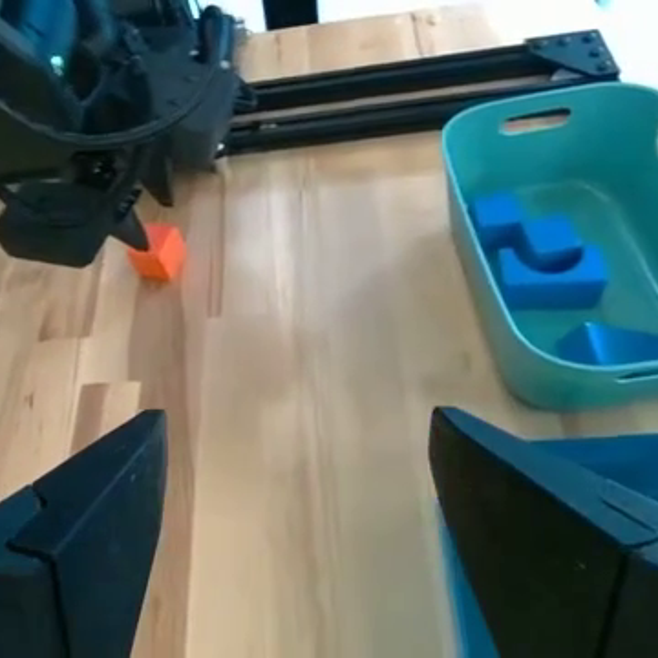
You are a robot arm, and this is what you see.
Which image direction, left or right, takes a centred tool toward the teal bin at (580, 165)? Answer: Right
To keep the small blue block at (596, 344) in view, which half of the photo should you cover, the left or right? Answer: Left
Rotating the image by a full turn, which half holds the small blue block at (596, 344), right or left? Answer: Right
